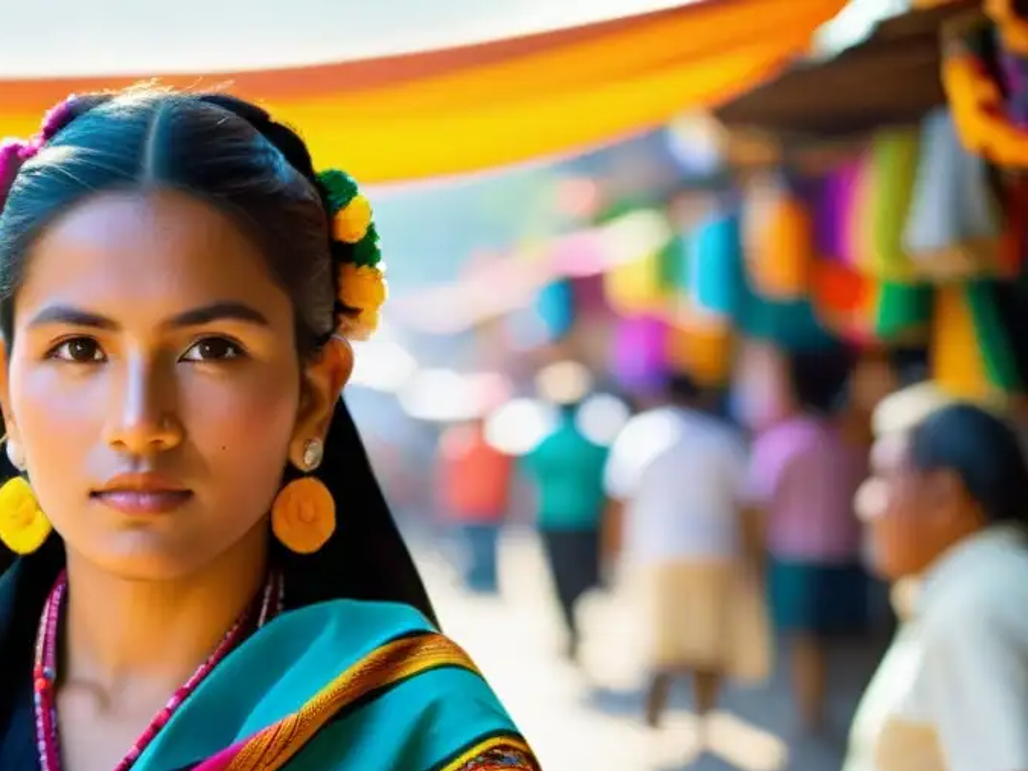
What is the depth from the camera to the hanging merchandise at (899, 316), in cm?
826.6
